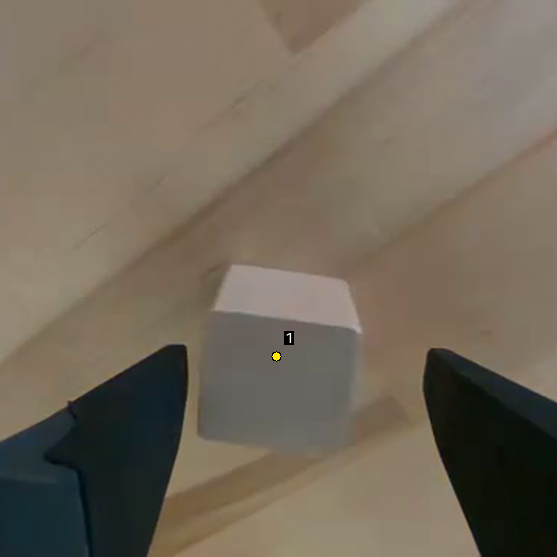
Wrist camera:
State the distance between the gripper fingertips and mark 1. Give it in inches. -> 0.7 inches.
